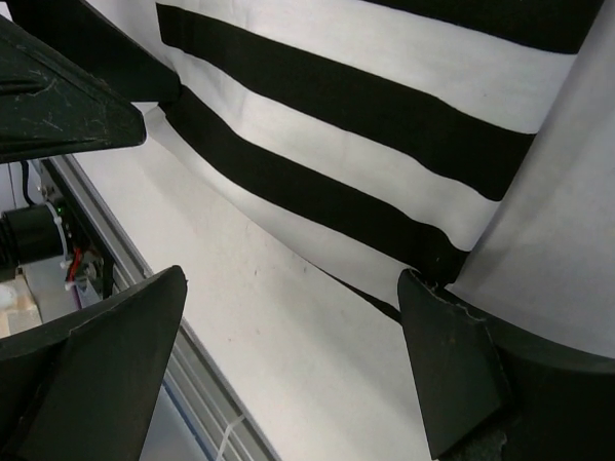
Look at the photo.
(1) What is the distance between the camera and the point at (117, 368) in m? Format: JSON
Solution: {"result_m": 0.097}
(2) Is the point at (362, 234) more distant from the camera than 0.3 m? Format: JSON
Solution: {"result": false}
(3) I need to know if the point at (479, 256) is closer than 0.2 m to the camera. Format: JSON
Solution: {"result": true}
(4) Compute the depth of the point at (597, 274) in camera coordinates. [m] Format: JSON
Solution: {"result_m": 0.108}
(5) Which one is more distant from the lens: the point at (463, 35) or the point at (355, 151)? Format: JSON
Solution: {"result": "point at (355, 151)"}
(6) How far does the camera sit from the point at (571, 90) in m? Format: JSON
Solution: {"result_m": 0.102}
(7) The point at (479, 256) to the point at (463, 35), how far in m? Format: JSON
Solution: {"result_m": 0.067}
